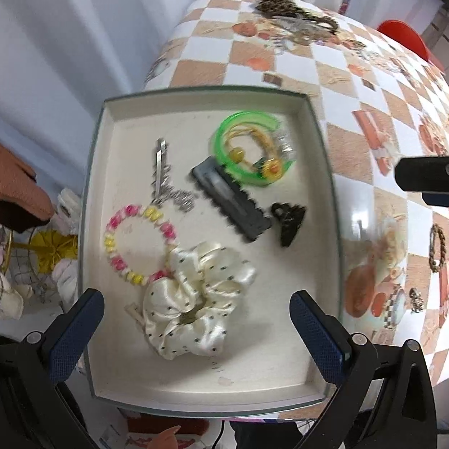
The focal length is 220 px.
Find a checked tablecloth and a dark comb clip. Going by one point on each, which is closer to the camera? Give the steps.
Checked tablecloth: pixel (301, 71), depth ≈ 22.3 cm
Dark comb clip: pixel (231, 201), depth ≈ 18.7 cm
Comparison: 18.7 < 22.3
Closer: dark comb clip
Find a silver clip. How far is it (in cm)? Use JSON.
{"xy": [162, 172], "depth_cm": 20.0}
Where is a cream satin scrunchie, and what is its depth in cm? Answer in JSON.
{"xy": [198, 298], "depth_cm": 16.2}
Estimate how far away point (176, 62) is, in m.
0.236
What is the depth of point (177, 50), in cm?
24.2
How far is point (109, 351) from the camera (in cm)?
17.7
